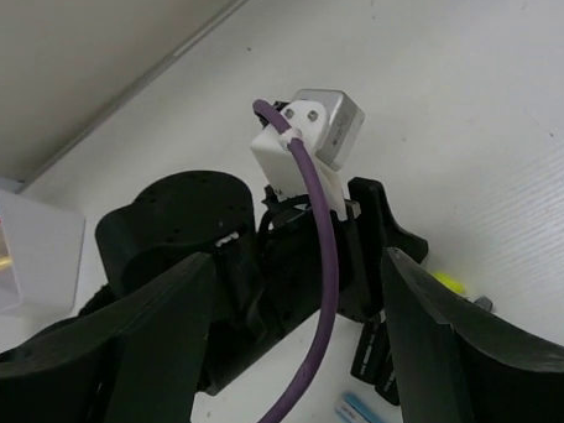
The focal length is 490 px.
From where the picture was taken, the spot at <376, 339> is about 386 mm away.
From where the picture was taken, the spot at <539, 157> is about 355 mm away.
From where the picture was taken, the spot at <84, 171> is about 791 mm away.
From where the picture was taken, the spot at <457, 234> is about 379 mm away.
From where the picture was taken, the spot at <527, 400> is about 47 mm away.
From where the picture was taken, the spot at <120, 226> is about 215 mm away.
